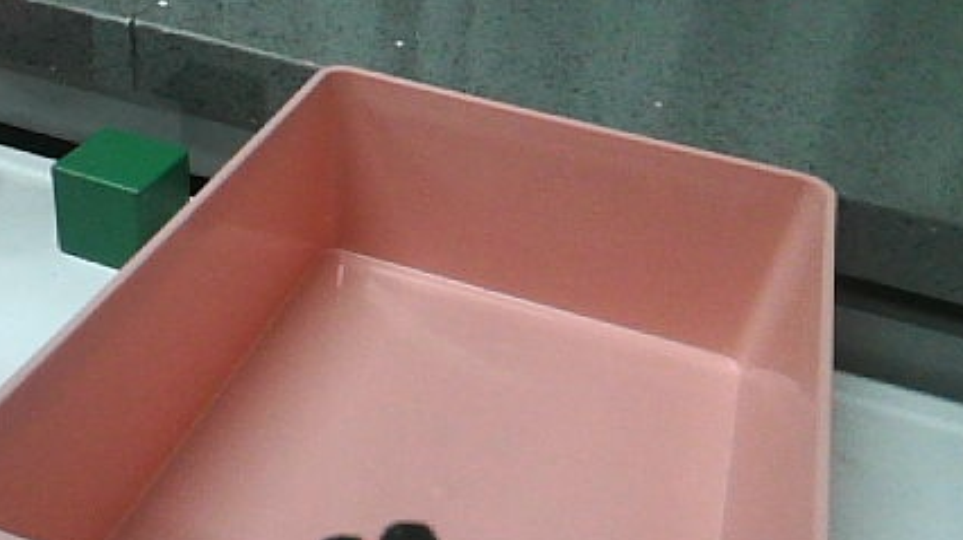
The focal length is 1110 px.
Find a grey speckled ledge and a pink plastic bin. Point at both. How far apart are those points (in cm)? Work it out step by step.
Grey speckled ledge: at (880, 39), depth ≈ 66.4 cm
Pink plastic bin: at (527, 333), depth ≈ 54.3 cm
Difference in the image plane ≈ 28.3 cm
Depth difference = 66.4 - 54.3 = 12.1 cm
Total distance = √(difference in the image plane² + depth difference²) = √(28.3² + 12.1²) = 30.8 cm
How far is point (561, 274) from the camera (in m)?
0.550
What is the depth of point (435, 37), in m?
0.594
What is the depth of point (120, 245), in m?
0.550
